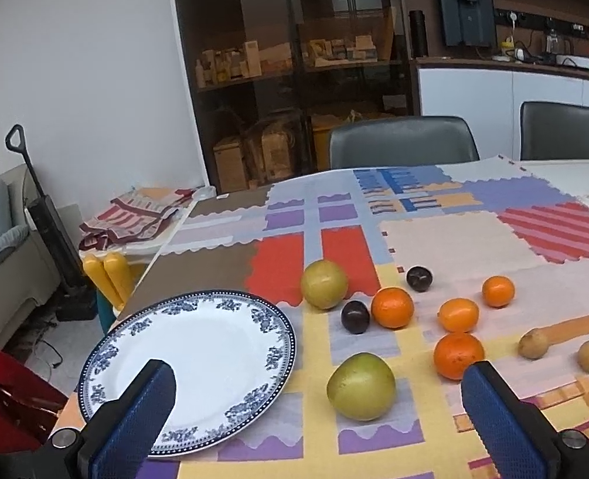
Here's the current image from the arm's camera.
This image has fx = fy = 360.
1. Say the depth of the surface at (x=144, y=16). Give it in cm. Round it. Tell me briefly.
The surface at (x=144, y=16) is at a depth of 135 centimetres.
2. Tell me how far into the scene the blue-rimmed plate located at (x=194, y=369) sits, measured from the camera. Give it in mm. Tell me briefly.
The blue-rimmed plate located at (x=194, y=369) lies at roughly 307 millimetres from the camera.
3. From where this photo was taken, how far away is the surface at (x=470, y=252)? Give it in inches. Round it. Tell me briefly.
The camera sees the surface at (x=470, y=252) at a depth of 16 inches.
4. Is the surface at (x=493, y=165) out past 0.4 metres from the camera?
yep
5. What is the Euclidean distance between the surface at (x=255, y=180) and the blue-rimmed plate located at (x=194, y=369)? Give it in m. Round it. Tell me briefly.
From the surface at (x=255, y=180) to the blue-rimmed plate located at (x=194, y=369) it is 1.26 metres.
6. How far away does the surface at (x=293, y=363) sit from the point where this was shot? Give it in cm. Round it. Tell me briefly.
The estimated depth of the surface at (x=293, y=363) from the camera is 28 centimetres.
